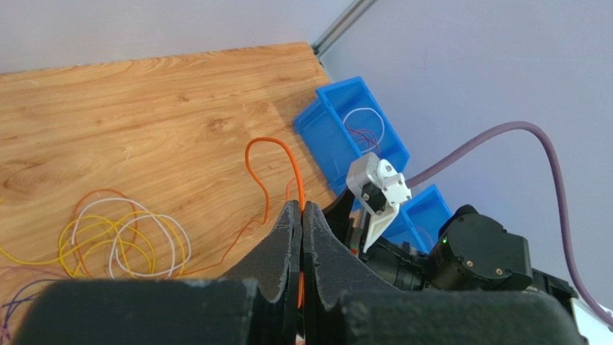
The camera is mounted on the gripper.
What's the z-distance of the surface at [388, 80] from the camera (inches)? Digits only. 35.3
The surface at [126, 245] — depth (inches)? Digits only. 19.8
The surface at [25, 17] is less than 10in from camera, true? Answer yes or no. no
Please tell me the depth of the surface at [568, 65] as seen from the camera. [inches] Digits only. 25.9
